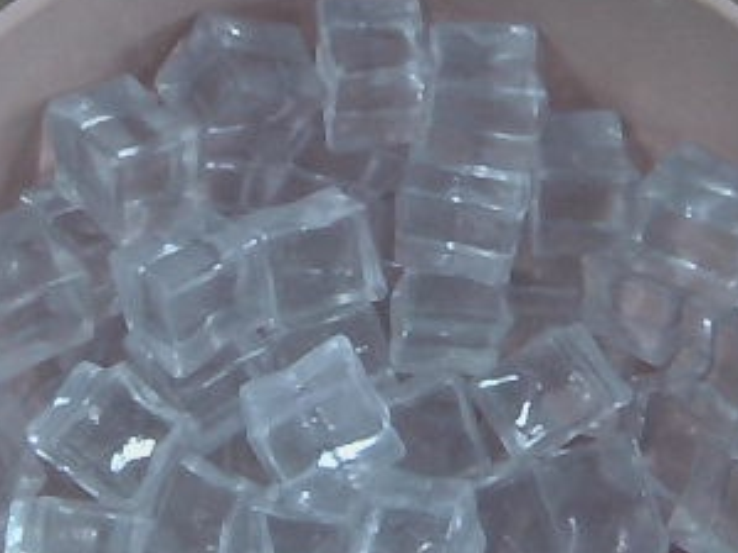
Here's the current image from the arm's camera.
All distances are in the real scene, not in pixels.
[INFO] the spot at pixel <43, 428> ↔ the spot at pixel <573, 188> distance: 11.1 cm
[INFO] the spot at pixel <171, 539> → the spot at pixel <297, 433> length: 3.1 cm
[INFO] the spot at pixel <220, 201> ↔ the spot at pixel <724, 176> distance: 9.8 cm
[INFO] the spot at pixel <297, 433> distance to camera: 21.9 cm
